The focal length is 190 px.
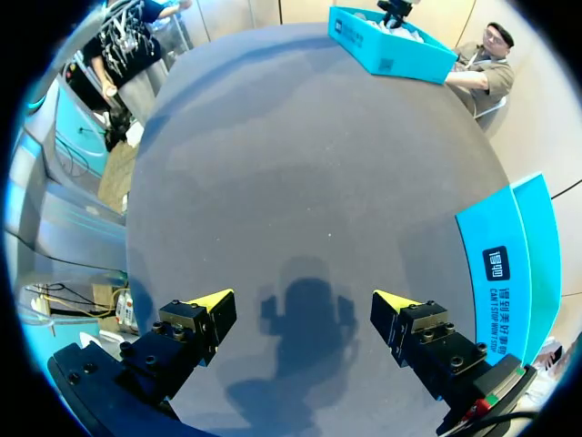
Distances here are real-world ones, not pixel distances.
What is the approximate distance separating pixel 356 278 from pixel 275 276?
0.112m

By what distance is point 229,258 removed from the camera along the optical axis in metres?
0.263

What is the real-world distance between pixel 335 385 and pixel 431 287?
0.710 feet

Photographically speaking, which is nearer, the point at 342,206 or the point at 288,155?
the point at 342,206

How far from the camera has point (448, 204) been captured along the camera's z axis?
28.1 centimetres

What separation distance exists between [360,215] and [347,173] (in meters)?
0.072

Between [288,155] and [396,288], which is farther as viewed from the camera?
[288,155]

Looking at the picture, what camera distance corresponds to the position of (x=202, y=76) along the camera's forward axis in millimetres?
392

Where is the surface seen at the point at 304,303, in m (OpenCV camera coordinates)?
(0.000, 0.109, 0.247)

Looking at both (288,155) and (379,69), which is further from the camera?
(379,69)

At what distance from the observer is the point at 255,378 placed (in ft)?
0.706

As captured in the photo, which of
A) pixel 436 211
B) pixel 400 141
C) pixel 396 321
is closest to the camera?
pixel 396 321

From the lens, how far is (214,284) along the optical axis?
25.3cm

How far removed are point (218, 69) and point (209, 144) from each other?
0.335m

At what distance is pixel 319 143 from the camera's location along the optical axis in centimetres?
31.0

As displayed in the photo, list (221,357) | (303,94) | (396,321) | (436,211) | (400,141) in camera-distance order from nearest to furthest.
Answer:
(396,321)
(221,357)
(436,211)
(400,141)
(303,94)

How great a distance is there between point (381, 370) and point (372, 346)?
5.2 cm

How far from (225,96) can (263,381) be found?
0.571 metres

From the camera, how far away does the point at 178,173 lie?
0.991 feet

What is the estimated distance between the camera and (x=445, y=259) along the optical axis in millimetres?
257

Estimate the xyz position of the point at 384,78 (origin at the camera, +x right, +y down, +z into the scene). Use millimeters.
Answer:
(216, -390, 371)

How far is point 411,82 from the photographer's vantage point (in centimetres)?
37.5

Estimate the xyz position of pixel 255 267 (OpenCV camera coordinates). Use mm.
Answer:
(-69, 61, 260)
